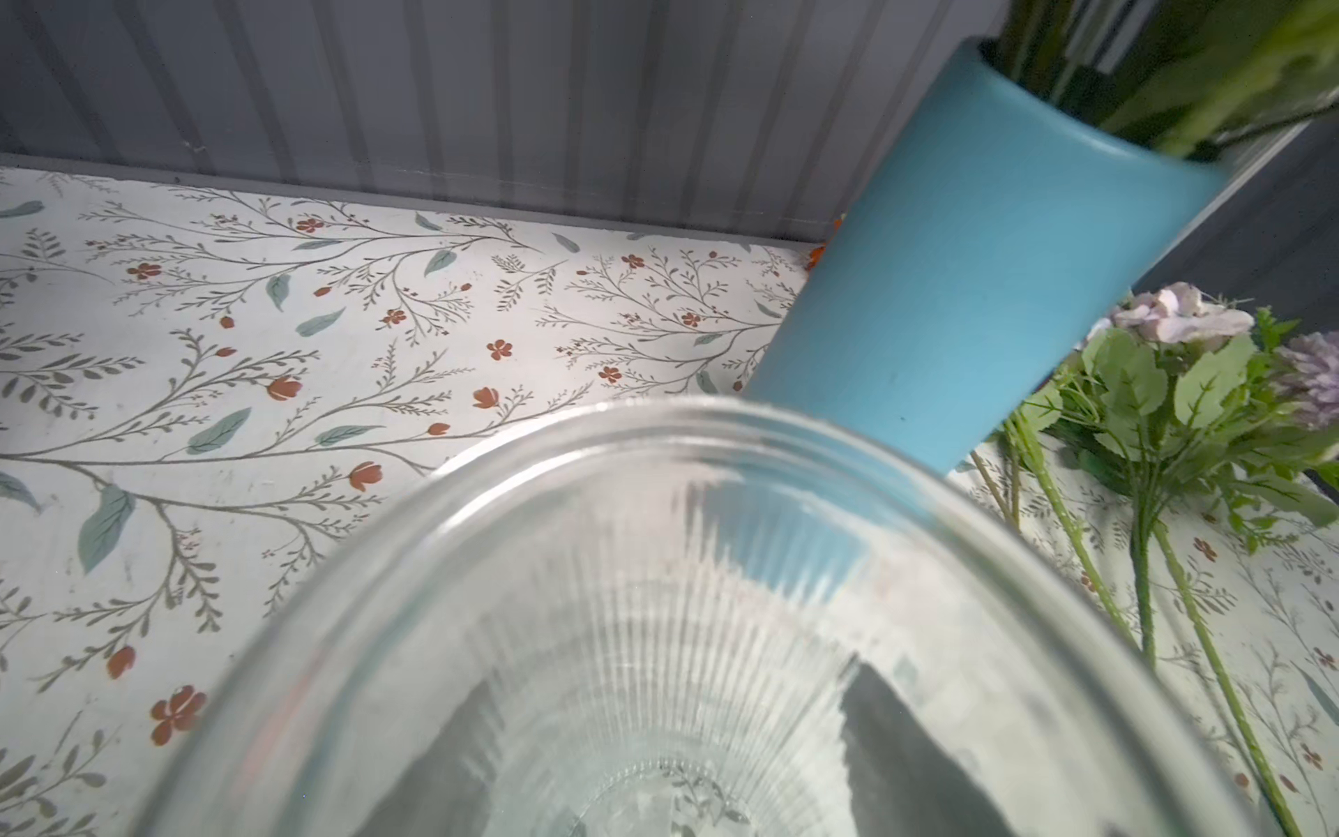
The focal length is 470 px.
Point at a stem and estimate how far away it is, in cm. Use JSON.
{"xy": [1160, 530], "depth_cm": 32.4}
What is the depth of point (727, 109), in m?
0.409
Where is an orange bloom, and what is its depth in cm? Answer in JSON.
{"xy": [365, 475], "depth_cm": 24.3}
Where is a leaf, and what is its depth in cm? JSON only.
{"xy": [211, 437], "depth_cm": 23.7}
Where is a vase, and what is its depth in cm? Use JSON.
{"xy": [1011, 219], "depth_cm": 11.4}
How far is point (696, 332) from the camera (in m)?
0.366
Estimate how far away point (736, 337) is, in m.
0.372
